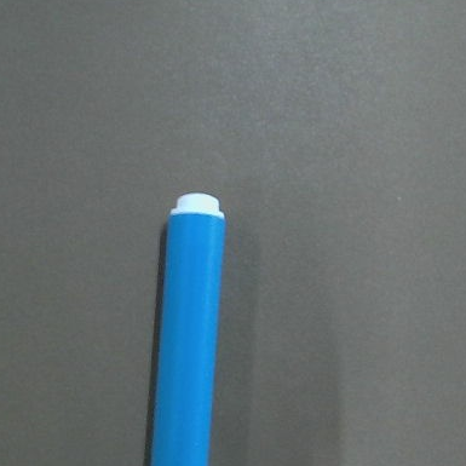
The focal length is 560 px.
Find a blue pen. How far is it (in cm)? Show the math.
Pixel: (196, 220)
Opposite edges: (158, 378), (212, 382)
Size in pixels = sqrt((212 - 158)^2 + (382 - 378)^2) = 54 px
Actual size ≈ 1.5 cm
Depth = focal length * actual size / size in pixels = 560 * 1.5 / 54 = 15.6 cm
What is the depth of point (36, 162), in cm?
16.3
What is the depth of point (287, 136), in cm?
16.7
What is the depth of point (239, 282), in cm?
16.4
